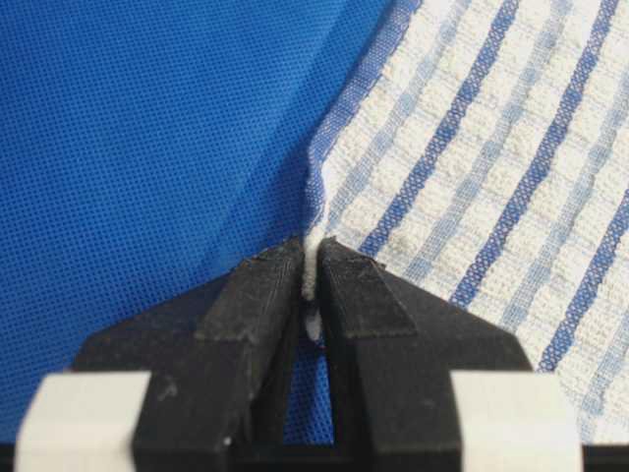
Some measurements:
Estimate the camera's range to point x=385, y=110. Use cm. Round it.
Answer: Depth: 16 cm.
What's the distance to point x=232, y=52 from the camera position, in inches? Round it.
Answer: The camera is 6 in from point x=232, y=52.
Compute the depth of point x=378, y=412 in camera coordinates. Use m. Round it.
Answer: The depth is 0.07 m.
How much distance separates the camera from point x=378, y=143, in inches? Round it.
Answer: Its depth is about 6 in.
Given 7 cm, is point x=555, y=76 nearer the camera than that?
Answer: No.
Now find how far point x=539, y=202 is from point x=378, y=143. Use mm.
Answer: Just about 46 mm.
